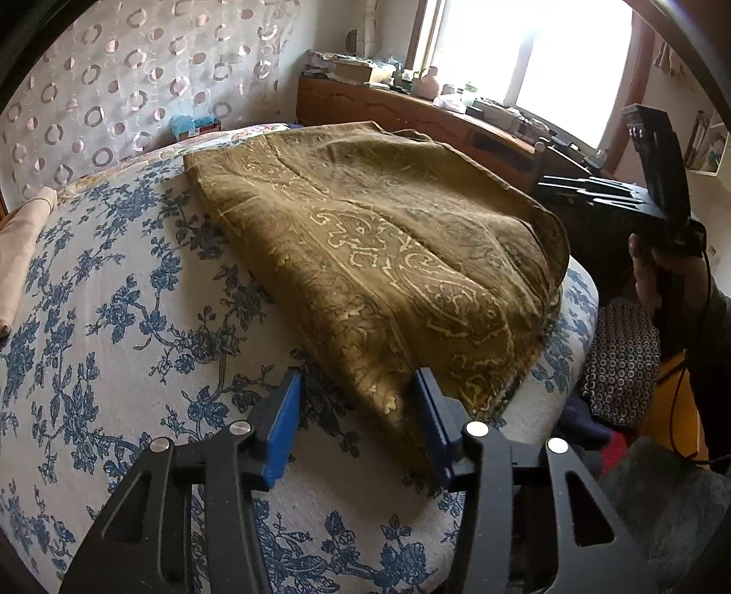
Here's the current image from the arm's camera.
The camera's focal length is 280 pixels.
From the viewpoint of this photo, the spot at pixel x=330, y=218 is 6 inches away.
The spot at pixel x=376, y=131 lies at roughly 12 inches from the camera.
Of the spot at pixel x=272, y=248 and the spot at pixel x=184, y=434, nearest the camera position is the spot at pixel x=184, y=434.
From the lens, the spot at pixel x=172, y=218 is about 7 inches away.
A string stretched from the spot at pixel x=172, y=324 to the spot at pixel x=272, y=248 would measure 3 inches.
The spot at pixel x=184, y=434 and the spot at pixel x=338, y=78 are 80 inches apart.
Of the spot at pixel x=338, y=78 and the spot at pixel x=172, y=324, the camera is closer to the spot at pixel x=172, y=324.
